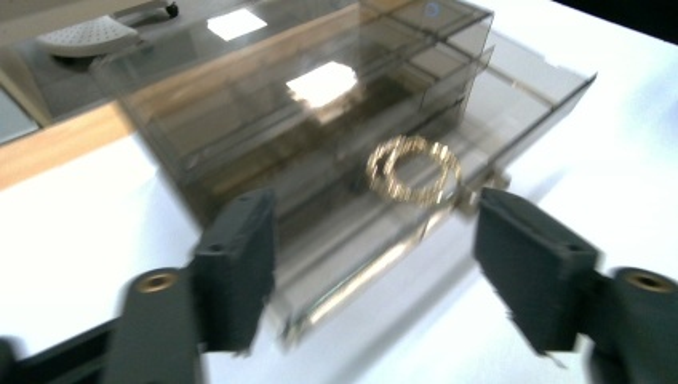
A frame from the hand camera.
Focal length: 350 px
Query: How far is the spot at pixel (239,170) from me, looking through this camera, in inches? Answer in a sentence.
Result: The z-distance from the camera to the spot at pixel (239,170) is 6.6 inches.
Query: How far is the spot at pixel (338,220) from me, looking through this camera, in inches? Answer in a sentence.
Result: The z-distance from the camera to the spot at pixel (338,220) is 10.3 inches.
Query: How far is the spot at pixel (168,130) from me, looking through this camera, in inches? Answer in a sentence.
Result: The z-distance from the camera to the spot at pixel (168,130) is 6.7 inches.
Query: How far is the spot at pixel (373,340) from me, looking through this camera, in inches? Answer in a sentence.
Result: The z-distance from the camera to the spot at pixel (373,340) is 8.2 inches.
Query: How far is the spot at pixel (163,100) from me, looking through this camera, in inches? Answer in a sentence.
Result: The z-distance from the camera to the spot at pixel (163,100) is 7.4 inches.
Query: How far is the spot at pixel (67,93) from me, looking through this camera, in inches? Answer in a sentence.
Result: The z-distance from the camera to the spot at pixel (67,93) is 56.1 inches.
